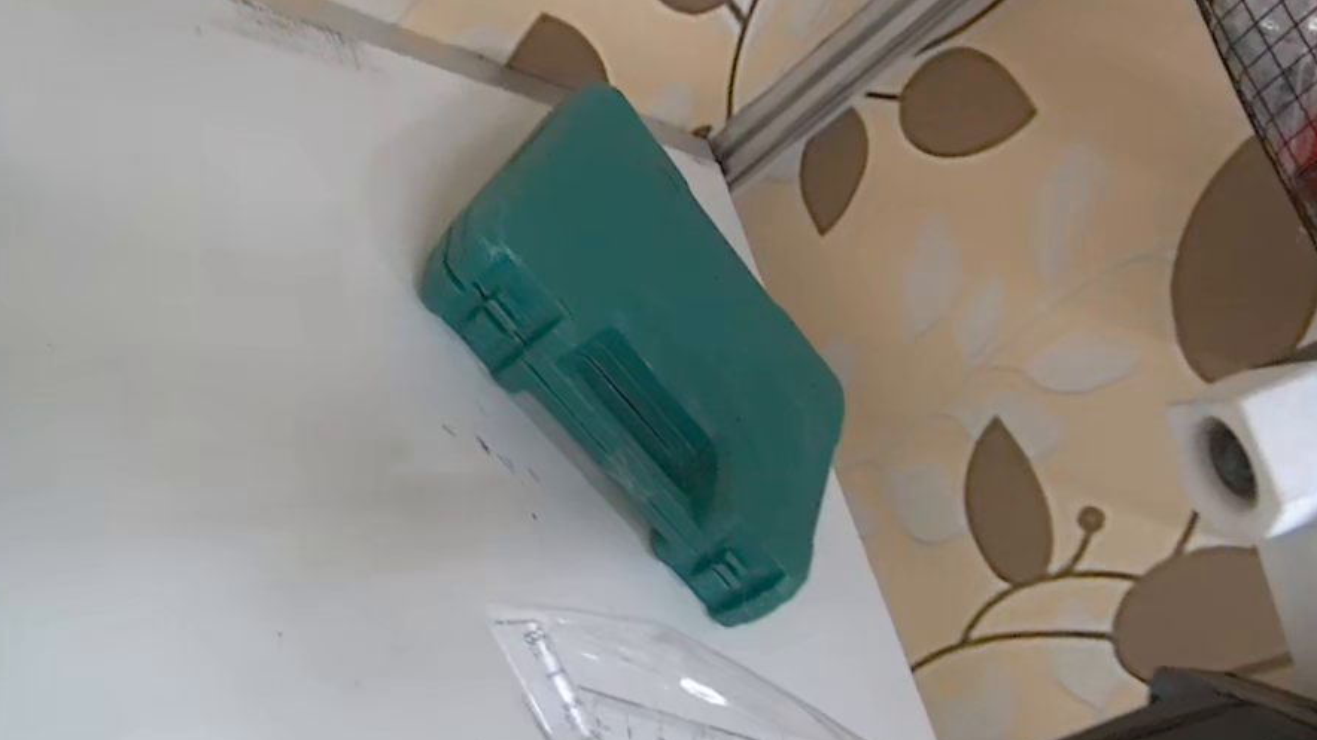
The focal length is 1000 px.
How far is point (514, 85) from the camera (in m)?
0.607
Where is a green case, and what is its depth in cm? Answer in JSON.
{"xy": [584, 277], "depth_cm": 47.3}
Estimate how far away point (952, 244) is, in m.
0.719
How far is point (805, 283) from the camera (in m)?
0.795
